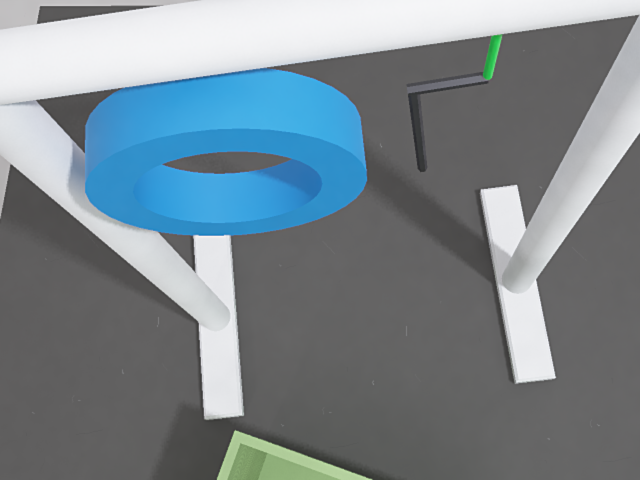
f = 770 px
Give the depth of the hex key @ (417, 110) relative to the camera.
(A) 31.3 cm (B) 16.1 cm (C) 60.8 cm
A

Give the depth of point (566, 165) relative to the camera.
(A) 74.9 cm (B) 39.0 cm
B

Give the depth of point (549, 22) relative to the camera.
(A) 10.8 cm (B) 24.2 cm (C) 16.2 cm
B

